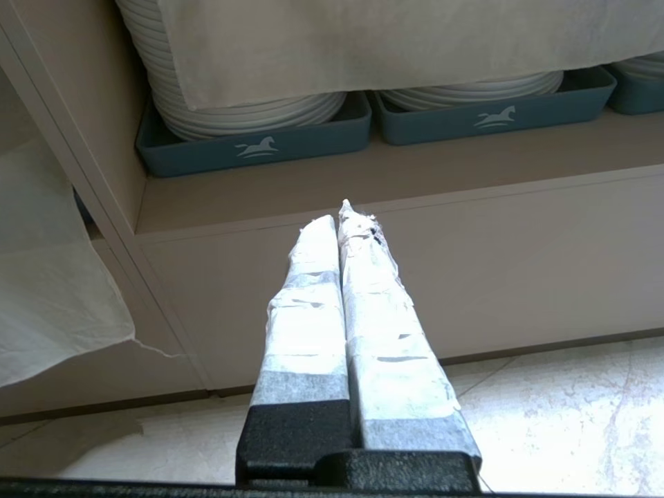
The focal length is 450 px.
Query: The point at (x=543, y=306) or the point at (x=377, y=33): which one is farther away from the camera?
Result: The point at (x=543, y=306).
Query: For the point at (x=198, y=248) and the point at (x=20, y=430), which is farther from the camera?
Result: The point at (x=20, y=430).
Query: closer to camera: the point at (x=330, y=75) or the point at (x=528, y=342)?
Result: The point at (x=330, y=75).
